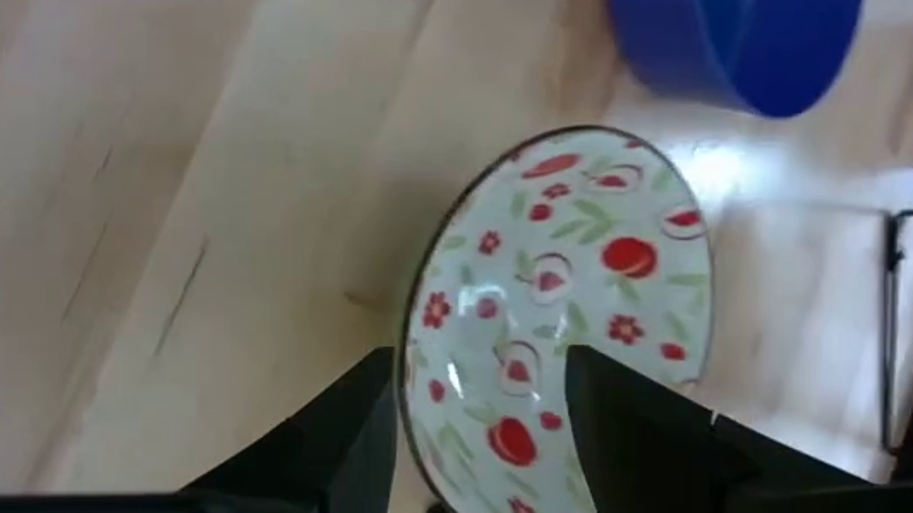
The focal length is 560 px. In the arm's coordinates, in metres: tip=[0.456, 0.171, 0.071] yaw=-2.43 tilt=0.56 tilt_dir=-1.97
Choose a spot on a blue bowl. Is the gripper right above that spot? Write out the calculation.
Blue bowl: at (737, 42)
Where the gripper would land: (351, 315)
Error right in the image ~ 0.185 m
Error up in the image ~ 0.111 m
Image right, in the arm's axes = (cos(yaw), sin(yaw)) = (cos(-2.43), sin(-2.43)) = (-0.757, -0.653)
Image up, in the arm's axes = (-sin(yaw), cos(yaw)) = (0.653, -0.757)
Move = error right * image right + error up * image up = 0.185 * (-0.757, -0.653) + 0.111 * (0.653, -0.757) = (-0.068, -0.205) m
Goal = tip + move = (0.456, 0.171) + (-0.068, -0.205) = (0.388, -0.034) m
Length of the move = sqrt((-0.068)**2 + (-0.205)**2) = 0.216 m
Lined up (within 0.02 m)? 0.216 >= 0.02, so no
